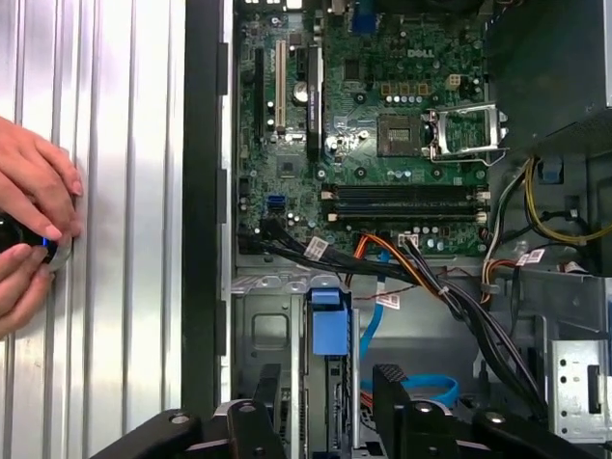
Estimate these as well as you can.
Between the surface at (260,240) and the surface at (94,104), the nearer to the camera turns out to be the surface at (260,240).
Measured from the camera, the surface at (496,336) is 11.6 inches away.
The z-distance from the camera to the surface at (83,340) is 15.3 inches.
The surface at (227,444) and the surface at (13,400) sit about 16.5 inches from each other.
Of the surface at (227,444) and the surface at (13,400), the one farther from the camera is the surface at (13,400).
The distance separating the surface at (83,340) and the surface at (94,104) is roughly 9.8 inches.
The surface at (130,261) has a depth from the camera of 15.5 inches.
